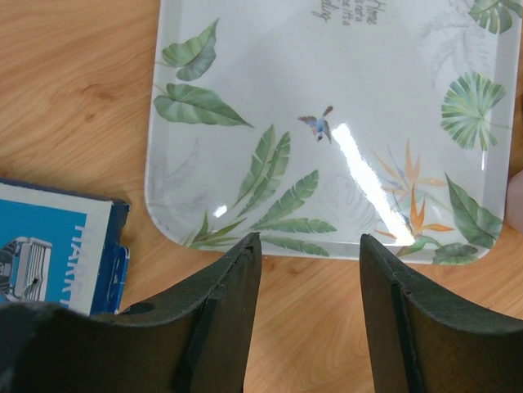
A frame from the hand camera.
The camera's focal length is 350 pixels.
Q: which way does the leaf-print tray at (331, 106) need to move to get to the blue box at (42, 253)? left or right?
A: left
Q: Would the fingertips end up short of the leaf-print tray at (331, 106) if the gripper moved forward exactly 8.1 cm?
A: Yes.
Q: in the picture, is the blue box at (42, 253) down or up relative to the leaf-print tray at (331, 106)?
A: down
